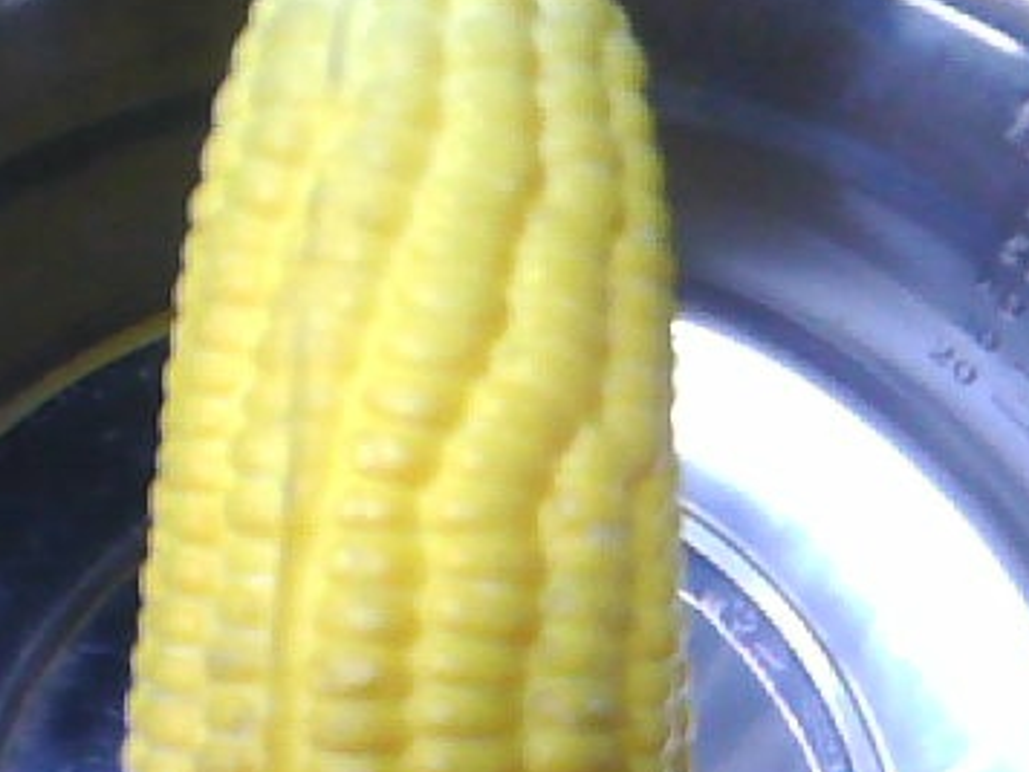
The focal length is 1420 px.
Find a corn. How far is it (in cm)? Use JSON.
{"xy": [403, 758], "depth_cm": 9.7}
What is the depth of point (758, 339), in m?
0.202
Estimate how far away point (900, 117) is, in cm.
16.9
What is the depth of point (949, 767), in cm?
19.1
